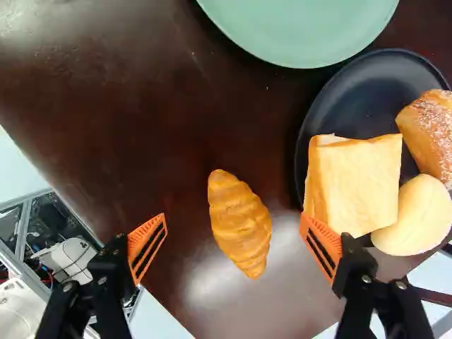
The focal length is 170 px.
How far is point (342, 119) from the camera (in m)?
0.21
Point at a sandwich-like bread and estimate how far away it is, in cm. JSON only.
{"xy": [424, 121], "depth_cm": 18.7}
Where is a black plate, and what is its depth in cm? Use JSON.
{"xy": [358, 105], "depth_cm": 20.7}
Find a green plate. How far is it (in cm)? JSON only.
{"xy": [289, 33], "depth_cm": 17.1}
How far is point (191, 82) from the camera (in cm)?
17.9
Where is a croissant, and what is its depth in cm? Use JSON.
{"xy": [241, 220], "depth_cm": 17.4}
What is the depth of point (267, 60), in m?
0.17
